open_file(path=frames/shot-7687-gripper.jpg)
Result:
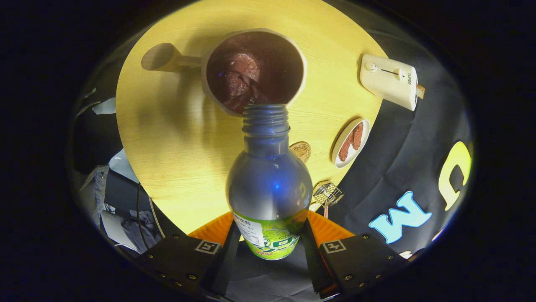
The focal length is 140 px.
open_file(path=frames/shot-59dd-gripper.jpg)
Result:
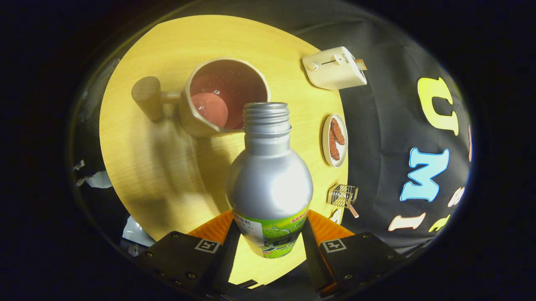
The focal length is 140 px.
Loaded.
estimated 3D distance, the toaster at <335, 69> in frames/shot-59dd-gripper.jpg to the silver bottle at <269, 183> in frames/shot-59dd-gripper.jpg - 16 in
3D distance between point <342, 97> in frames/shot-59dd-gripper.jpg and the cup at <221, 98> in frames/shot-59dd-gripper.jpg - 25 in
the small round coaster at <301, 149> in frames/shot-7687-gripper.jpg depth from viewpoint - 13 in
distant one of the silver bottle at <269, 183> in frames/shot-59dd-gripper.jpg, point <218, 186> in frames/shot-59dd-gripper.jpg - point <218, 186> in frames/shot-59dd-gripper.jpg
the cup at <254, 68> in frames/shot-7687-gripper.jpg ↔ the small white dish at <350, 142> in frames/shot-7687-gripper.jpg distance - 16 in
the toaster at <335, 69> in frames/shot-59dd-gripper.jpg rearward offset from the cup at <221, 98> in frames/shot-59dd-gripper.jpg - 3 in
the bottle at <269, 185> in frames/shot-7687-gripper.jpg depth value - 3 in
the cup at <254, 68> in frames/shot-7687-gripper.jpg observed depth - 6 in
